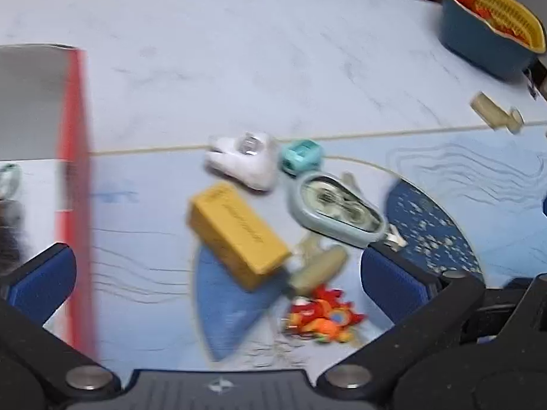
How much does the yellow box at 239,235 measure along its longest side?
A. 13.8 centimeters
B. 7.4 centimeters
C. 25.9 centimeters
B.
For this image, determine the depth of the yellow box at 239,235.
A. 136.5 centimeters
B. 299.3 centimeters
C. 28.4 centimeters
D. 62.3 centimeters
C.
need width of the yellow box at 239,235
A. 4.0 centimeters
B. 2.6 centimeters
A.
